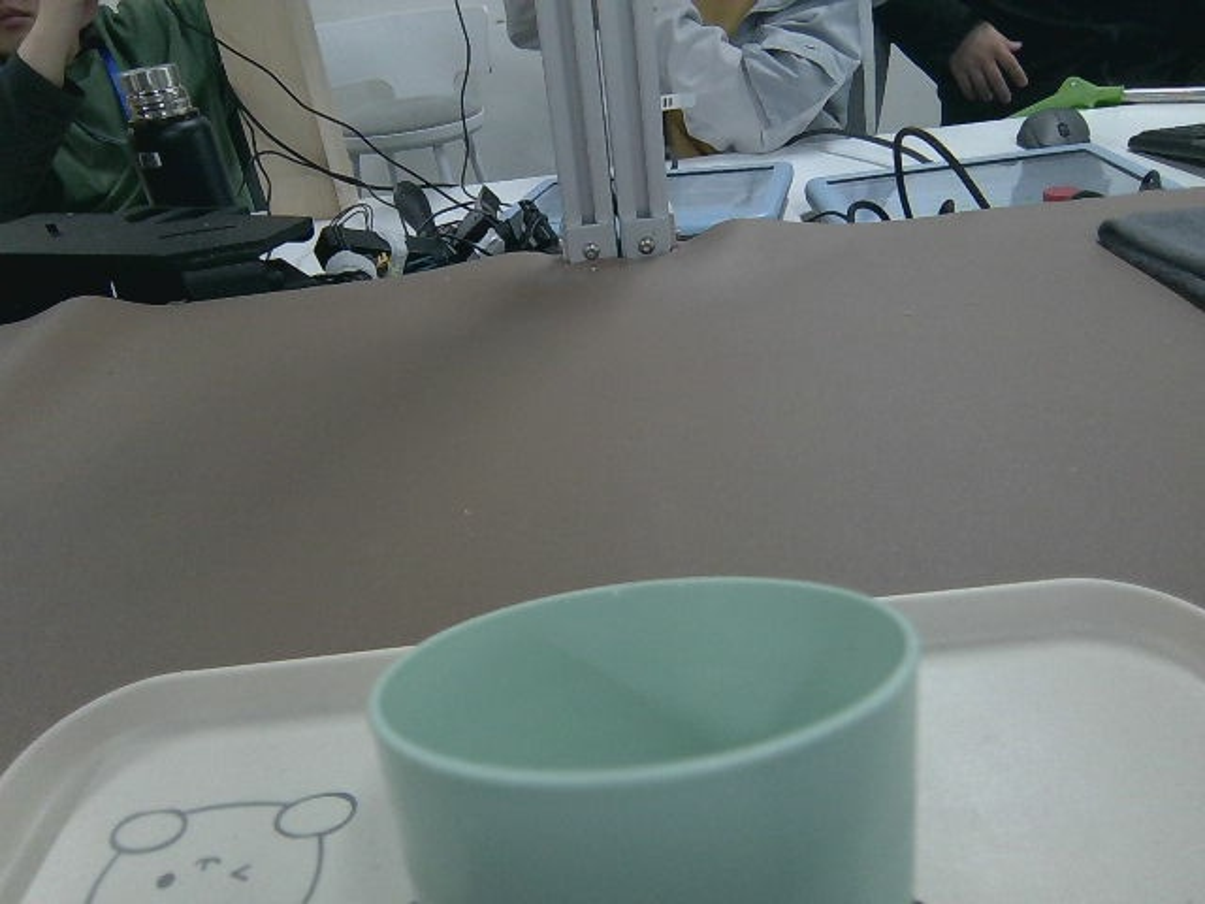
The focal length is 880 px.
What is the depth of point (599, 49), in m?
0.474
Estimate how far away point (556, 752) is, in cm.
19.6
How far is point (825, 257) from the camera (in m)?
0.500
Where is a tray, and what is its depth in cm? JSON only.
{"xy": [223, 782], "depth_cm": 22.3}
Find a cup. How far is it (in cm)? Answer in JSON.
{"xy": [688, 739], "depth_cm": 19.8}
